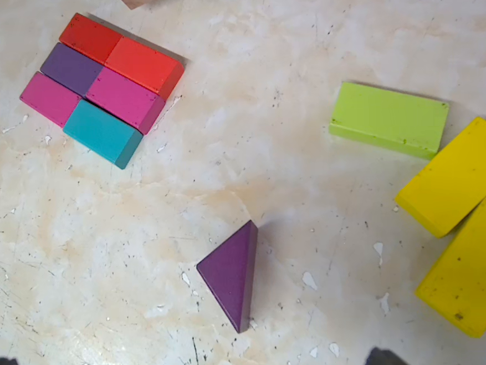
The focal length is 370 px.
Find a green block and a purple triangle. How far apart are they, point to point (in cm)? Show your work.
Green block: at (383, 117), depth ~ 22.5 cm
Purple triangle: at (228, 268), depth ~ 21.3 cm
Offset across the image ~ 12.5 cm
Depth offset = 22.5 - 21.3 = 1.2 cm
Distance = sqrt(offset across the image**2 + depth offset**2) = sqrt(12.5**2 + 1.2**2) = 12.6 cm
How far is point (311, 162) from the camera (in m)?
0.245
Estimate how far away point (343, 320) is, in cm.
21.3
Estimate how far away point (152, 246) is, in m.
0.263
